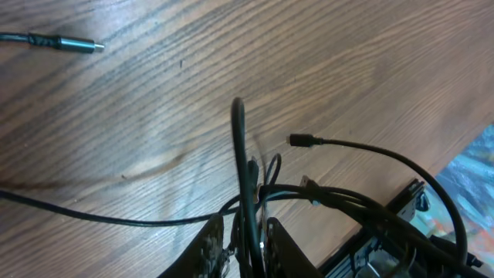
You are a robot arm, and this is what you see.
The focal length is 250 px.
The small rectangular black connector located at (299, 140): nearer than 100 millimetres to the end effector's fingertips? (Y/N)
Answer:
N
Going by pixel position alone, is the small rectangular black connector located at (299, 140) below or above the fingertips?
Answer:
above
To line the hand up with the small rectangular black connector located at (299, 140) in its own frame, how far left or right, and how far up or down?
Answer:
right 68 millimetres, then down 74 millimetres
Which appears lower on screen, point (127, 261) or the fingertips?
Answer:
point (127, 261)
